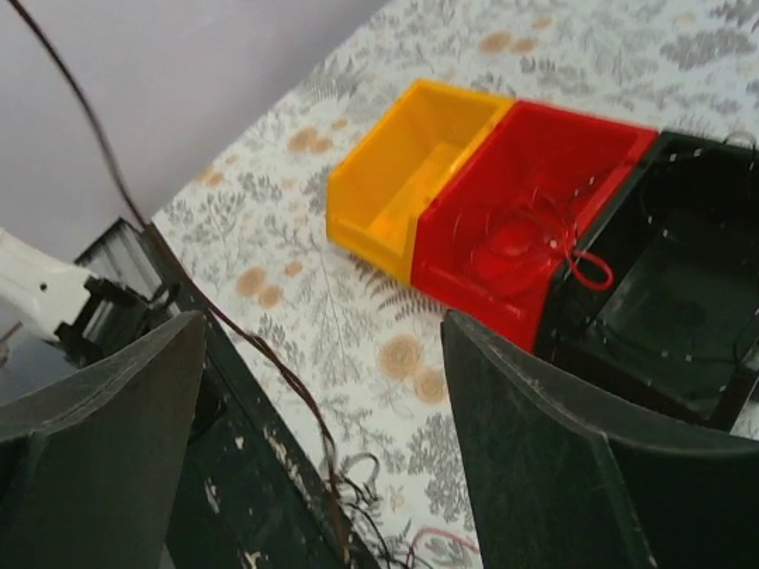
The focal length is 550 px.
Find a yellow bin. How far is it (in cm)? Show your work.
Position in the image: (381, 188)
Opposite edges: (355, 253), (452, 87)
Size in pixels = √((452 - 355)² + (253 - 87)²) = 192 px
Actual size ≈ 18.1 cm
Distance = focal length · actual size / size in pixels = 550 · 18.1 / 192 = 51.8 cm
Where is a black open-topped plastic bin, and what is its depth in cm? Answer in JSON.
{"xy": [679, 337], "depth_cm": 37.3}
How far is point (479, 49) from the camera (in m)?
0.664
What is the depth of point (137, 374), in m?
0.097
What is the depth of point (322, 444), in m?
0.461
